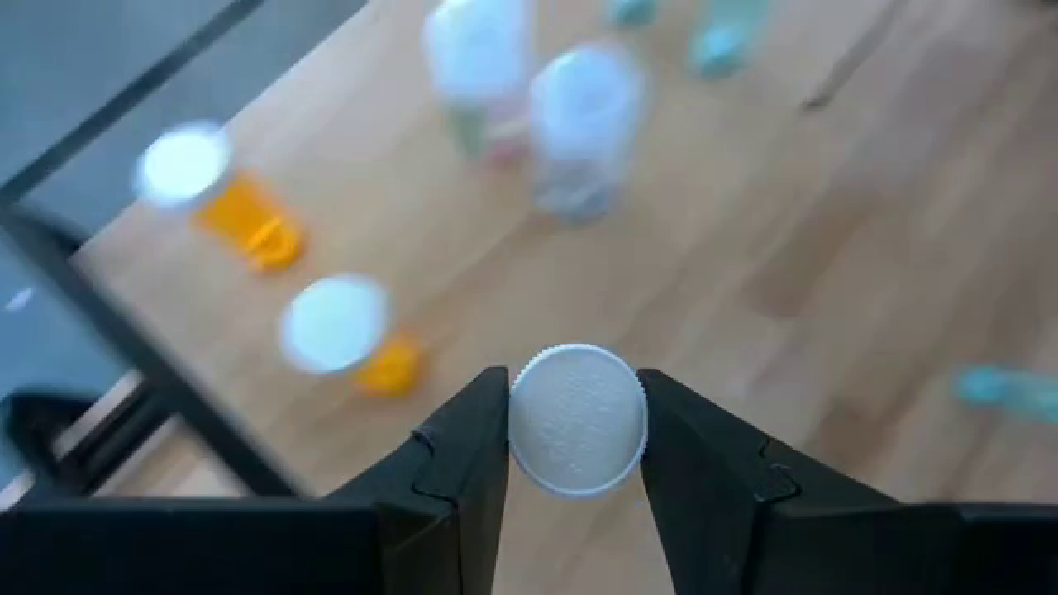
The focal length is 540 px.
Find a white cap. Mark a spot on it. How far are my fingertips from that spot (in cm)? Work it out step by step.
Where the fingertips would meet: at (582, 395), depth ≈ 11.0 cm
White cap: at (576, 418), depth ≈ 9.4 cm
Ahead = object depth - fingertip depth = 9.4 - 11.0 = -1.6 cm
Right of the fingertips ≈ -0.2 cm
Down from the fingertips ≈ 0.1 cm
Straight-line distance = √(ahead² + right² + down²) = √((-1.6)² + (-0.2)² + 0.1²) = 1.6 cm
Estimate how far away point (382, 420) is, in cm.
19.4
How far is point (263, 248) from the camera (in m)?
0.204
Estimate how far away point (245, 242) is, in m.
0.197
